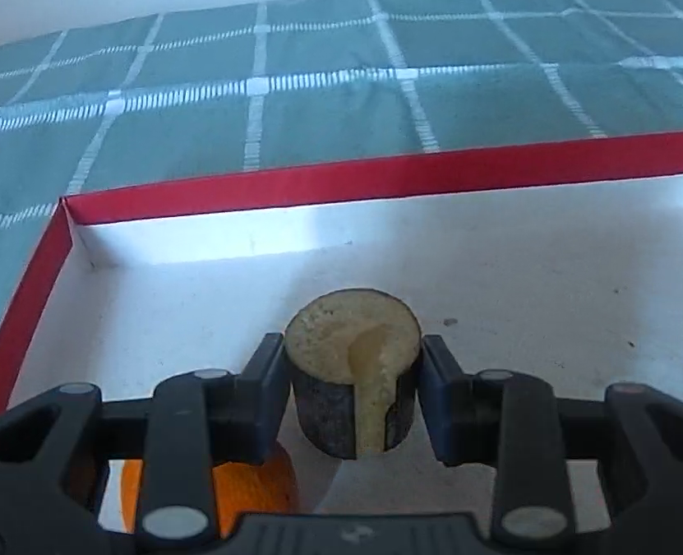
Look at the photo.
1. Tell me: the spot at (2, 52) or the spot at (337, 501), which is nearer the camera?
The spot at (337, 501).
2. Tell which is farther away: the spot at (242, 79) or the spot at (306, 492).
The spot at (242, 79).
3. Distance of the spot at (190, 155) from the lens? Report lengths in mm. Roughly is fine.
298 mm.
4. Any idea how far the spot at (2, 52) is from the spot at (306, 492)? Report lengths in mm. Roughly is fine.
477 mm.
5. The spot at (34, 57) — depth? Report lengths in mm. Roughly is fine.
428 mm.
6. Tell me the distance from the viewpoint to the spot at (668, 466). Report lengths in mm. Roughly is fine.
71 mm.
